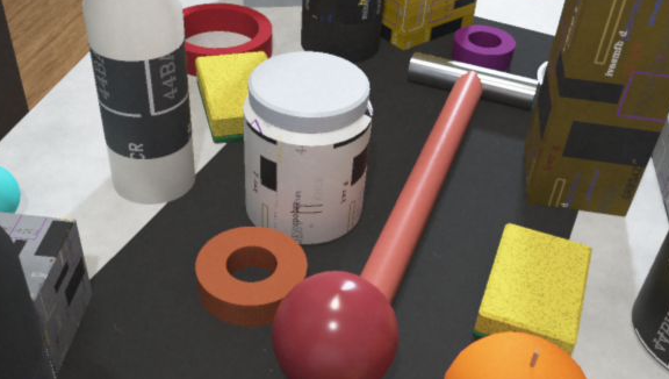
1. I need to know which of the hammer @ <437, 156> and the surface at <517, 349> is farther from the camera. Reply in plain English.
As for the hammer @ <437, 156> and the surface at <517, 349>, the farther away is the hammer @ <437, 156>.
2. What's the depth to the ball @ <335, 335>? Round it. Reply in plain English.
Along the camera's viewing axis, the ball @ <335, 335> is 37 cm out.
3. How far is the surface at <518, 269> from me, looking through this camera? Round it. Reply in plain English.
The scene depth at the surface at <518, 269> is 47 cm.
